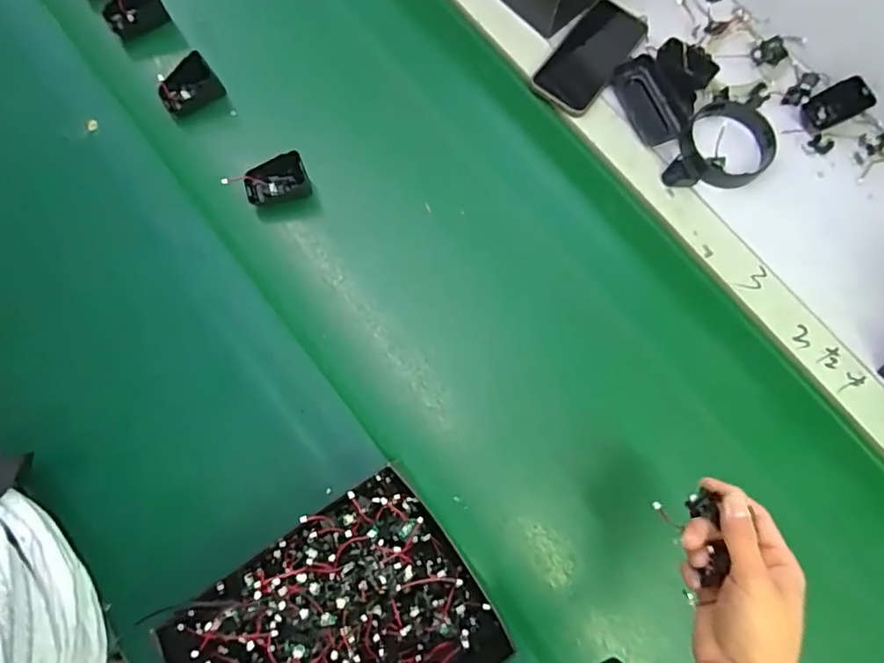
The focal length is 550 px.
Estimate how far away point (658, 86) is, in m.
0.629
